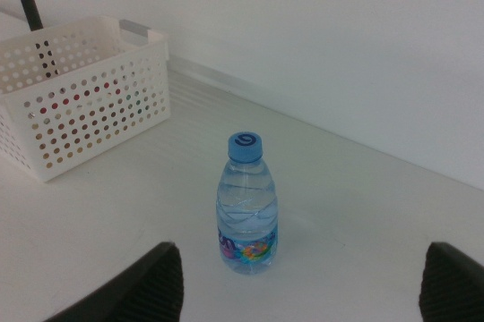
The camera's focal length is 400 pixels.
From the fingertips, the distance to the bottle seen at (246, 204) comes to 0.270 m.
